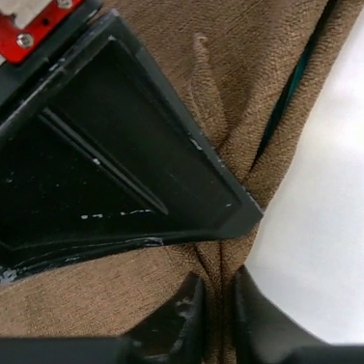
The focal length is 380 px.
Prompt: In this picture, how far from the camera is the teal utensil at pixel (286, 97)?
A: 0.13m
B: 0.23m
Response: A

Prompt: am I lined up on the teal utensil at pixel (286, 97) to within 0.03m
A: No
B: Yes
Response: A

